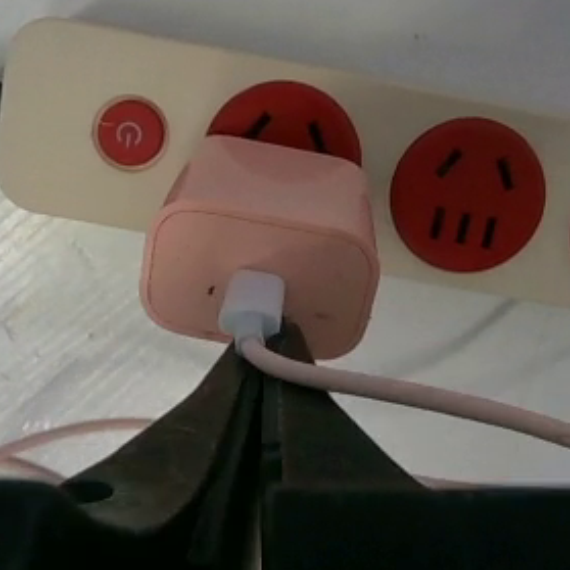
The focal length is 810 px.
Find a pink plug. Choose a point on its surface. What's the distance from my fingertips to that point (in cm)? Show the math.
Where the fingertips would meet: at (269, 343), depth ≈ 14.9 cm
Pink plug: at (278, 211), depth ≈ 14.1 cm
Forward = object depth - fingertip depth = 14.1 - 14.9 = -0.8 cm
Right of the fingertips ≈ 0.2 cm
Down from the fingertips ≈ -2.4 cm
Total distance = √(forward² + right² + down²) = √((-0.8)² + 0.2² + (-2.4)²) = 2.5 cm
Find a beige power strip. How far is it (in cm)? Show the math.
Pixel: (70, 72)
Edge pixels: (458, 286), (490, 105)
Size in pixels = √((490 - 458)² + (286 - 105)²) = 184 px
Actual size ≈ 4.4 cm
Depth = focal length × actual size / size in pixels = 810 × 4.4 / 184 = 19.4 cm
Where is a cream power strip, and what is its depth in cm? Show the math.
Pixel: (501, 201)
Edge pixels: (458, 286), (490, 105)
Size in pixels = √((490 - 458)² + (286 - 105)²) = 184 px
Actual size ≈ 4.4 cm
Depth = focal length × actual size / size in pixels = 810 × 4.4 / 184 = 19.4 cm
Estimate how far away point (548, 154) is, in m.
0.189
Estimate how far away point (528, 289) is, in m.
0.197
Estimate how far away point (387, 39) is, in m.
0.210
